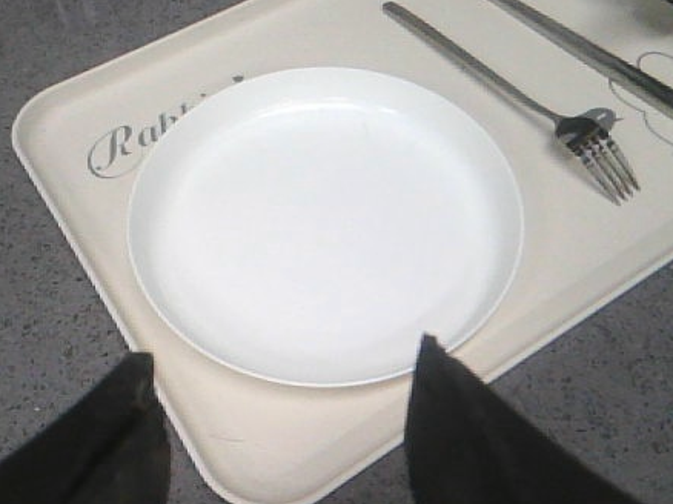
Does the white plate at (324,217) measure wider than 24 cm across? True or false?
false
